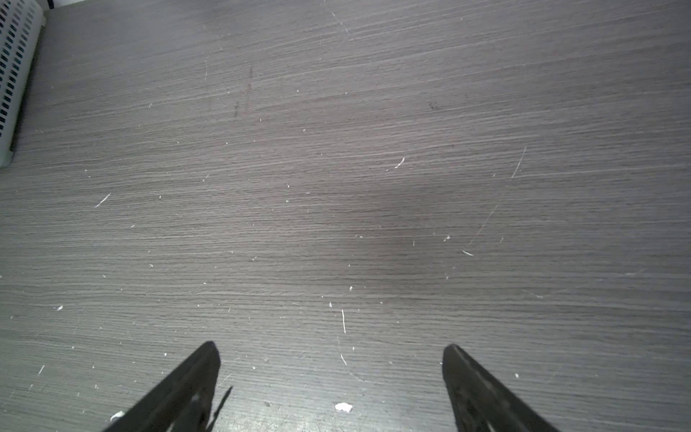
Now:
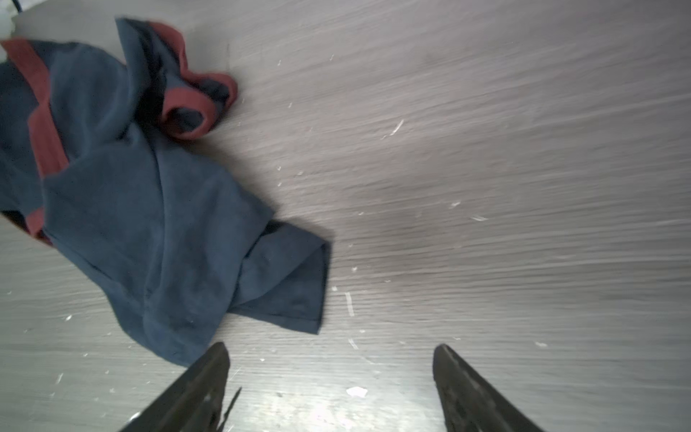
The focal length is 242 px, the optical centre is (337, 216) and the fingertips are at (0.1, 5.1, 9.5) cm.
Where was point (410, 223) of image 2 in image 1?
[405, 250]
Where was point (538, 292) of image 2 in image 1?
[515, 326]
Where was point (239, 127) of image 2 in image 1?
[254, 143]
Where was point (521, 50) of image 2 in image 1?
[515, 108]
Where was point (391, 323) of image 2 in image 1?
[380, 342]
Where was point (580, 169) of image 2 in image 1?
[558, 219]
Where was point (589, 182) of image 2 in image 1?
[565, 231]
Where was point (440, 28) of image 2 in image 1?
[445, 81]
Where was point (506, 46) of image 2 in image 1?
[502, 103]
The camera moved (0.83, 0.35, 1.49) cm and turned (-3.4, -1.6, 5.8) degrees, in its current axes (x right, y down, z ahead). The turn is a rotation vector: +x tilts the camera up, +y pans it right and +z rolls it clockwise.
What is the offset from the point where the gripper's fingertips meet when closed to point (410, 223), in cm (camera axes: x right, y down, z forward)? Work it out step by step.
In image 1: (405, 250)
Lens distortion: small
With the camera's turn undone = (405, 250) rotated by (3.4, 1.6, -5.8) degrees = (414, 228)
Parallax in y = 228 − 223 = 5 px, too small to triangulate
Estimated depth ≈ 17.8 cm
Right of the camera = (x − centre x) × depth ÷ focal length = (410 − 337) × 17.8 ÷ 242 = 5.4 cm
Down from the camera = (y − centre y) × depth ÷ focal length = (223 − 216) × 17.8 ÷ 242 = 0.5 cm
From the fingertips = (right, down, depth) − fingertips = (5.4, 0.5, 17.8) − (0.1, 5.1, 9.5) = (5.3, -4.6, 8.3) cm
Is that point where the fingertips would close? no
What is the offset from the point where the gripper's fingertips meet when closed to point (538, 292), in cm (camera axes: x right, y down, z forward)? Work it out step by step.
In image 1: (515, 326)
Lens distortion: small
With the camera's turn undone = (515, 326) rotated by (3.4, 1.6, -5.8) degrees = (531, 293)
Parallax in x = 531 − 538 = -7 px, too small to triangulate
Estimated depth ≈ 15.0 cm
Right of the camera ≈ 12.5 cm
Down from the camera ≈ 4.4 cm
From the fingertips = (right, down, depth) − fingertips = (12.5, 4.4, 15.0) − (0.1, 5.1, 9.5) = (12.4, -0.7, 5.5) cm
Is that point where the fingertips would close? no
